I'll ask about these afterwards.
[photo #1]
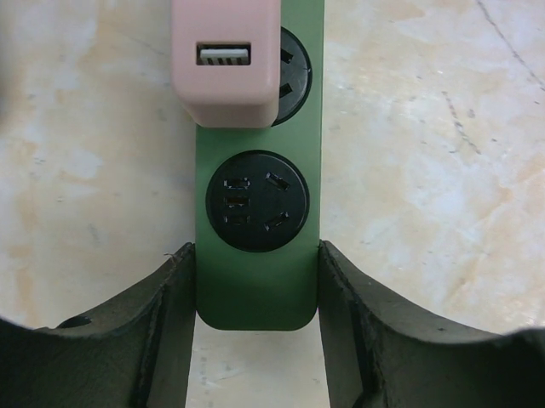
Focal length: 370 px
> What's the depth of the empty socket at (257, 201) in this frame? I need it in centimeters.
About 12.8 cm.
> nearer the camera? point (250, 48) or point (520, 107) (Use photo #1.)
Point (250, 48).
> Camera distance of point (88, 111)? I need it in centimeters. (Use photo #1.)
About 15.8 cm.
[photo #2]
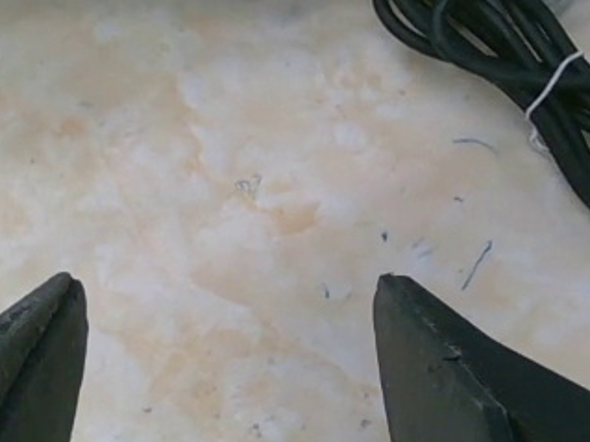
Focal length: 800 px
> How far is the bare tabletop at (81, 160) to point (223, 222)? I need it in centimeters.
About 7.2 cm.
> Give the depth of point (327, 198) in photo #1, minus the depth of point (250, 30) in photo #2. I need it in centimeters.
-21.0 cm.
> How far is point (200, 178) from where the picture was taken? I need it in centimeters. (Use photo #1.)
About 12.8 cm.
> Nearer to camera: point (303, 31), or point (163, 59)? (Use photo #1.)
Point (303, 31).
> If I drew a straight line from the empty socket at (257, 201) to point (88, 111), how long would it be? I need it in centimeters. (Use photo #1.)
About 9.0 cm.
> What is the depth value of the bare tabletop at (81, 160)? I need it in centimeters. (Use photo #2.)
About 35.5 cm.
